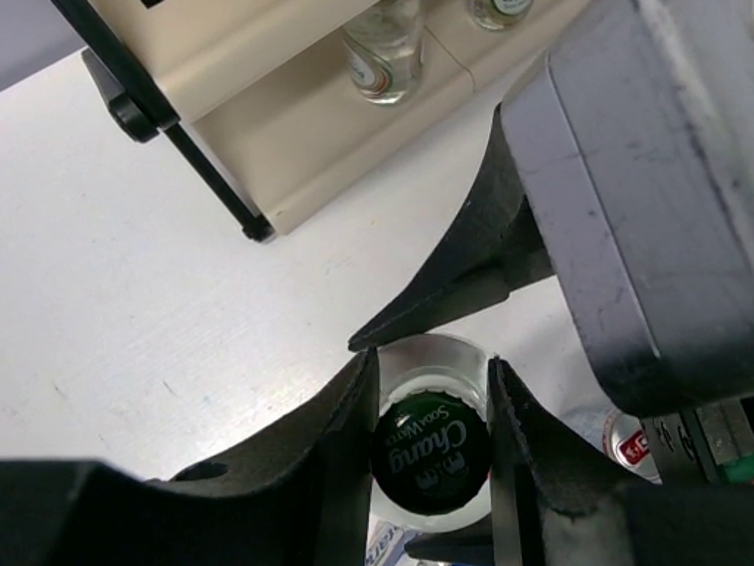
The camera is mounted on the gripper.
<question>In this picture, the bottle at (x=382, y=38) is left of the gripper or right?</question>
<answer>Left.</answer>
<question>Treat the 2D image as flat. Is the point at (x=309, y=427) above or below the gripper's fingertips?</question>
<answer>Below.</answer>
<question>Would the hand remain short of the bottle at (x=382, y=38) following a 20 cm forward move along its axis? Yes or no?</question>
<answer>Yes.</answer>
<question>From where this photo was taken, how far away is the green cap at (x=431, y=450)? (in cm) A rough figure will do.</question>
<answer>About 13 cm.</answer>
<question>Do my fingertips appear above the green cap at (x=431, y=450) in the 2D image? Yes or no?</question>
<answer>Yes.</answer>
